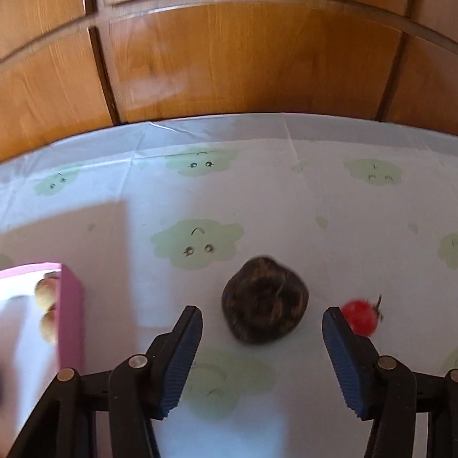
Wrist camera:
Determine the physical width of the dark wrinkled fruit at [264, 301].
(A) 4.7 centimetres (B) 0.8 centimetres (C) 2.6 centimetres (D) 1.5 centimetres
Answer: A
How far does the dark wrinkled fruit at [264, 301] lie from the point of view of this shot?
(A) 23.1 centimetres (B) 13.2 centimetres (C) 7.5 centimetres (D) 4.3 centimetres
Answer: B
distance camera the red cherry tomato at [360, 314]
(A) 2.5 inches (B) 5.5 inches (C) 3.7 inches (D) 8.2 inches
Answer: B
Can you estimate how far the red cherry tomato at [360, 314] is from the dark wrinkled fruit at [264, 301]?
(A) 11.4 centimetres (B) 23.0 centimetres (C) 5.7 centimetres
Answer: C
